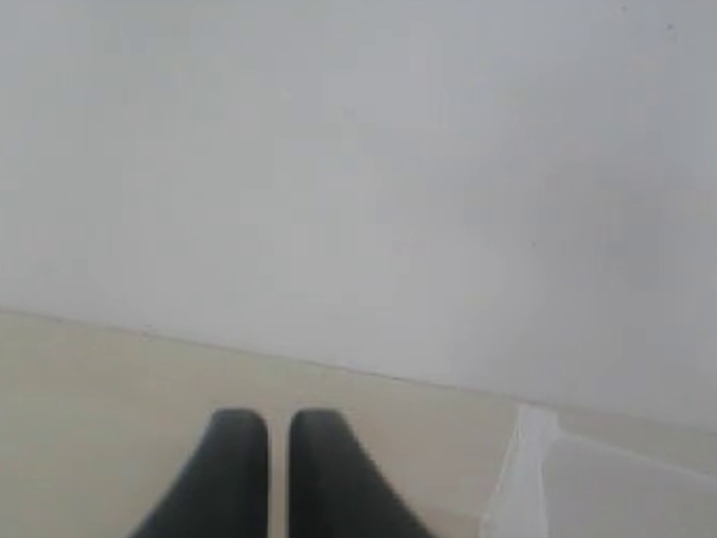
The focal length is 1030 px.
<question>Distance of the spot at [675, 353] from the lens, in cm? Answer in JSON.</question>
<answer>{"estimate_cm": 57.7}</answer>
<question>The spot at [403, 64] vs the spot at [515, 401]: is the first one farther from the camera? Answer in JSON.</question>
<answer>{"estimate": false}</answer>
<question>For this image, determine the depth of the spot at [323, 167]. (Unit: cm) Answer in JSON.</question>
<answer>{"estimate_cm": 55.1}</answer>
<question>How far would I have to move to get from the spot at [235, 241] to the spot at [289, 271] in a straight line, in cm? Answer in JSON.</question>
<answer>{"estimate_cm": 3.5}</answer>
